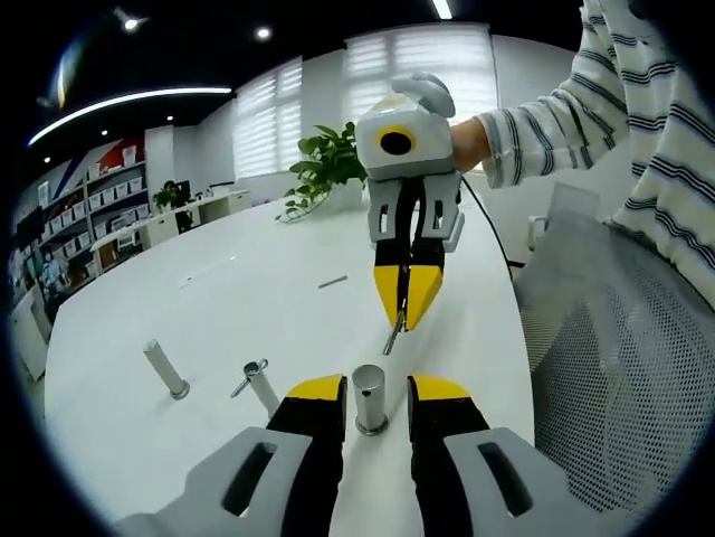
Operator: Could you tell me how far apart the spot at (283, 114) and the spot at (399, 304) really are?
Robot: approx. 367.6 cm
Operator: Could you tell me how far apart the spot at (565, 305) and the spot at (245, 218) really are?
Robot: approx. 107.6 cm
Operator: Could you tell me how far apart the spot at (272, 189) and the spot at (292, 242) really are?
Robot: approx. 323.7 cm
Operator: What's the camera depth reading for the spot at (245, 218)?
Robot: approx. 89.3 cm
